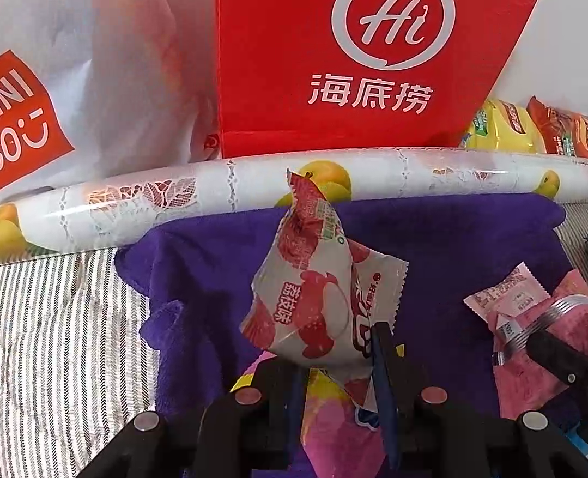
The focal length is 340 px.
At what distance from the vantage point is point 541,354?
0.137 meters

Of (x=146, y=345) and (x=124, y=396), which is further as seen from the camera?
(x=146, y=345)

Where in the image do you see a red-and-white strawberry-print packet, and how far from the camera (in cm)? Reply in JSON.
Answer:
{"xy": [317, 299], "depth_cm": 8.8}

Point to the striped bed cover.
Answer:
(45, 332)

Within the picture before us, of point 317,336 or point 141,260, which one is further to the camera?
point 141,260

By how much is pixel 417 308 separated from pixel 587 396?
0.140 meters

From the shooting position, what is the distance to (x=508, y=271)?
247 mm

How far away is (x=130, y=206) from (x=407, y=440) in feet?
0.664

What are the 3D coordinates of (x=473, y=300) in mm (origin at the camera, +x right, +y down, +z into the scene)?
(138, 47, 230)

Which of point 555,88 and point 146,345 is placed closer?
point 146,345

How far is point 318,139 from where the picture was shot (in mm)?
262

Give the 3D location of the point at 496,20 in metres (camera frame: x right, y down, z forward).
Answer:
(0.139, -0.161, 0.171)

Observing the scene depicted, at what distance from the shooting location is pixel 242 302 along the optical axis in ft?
0.709

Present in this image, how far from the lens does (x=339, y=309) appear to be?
0.091m

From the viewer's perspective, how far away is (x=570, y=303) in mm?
136

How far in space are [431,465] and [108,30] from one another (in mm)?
231

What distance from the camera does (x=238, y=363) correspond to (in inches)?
7.65

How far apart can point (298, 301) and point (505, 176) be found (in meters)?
0.260

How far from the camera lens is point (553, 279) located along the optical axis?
0.230 meters
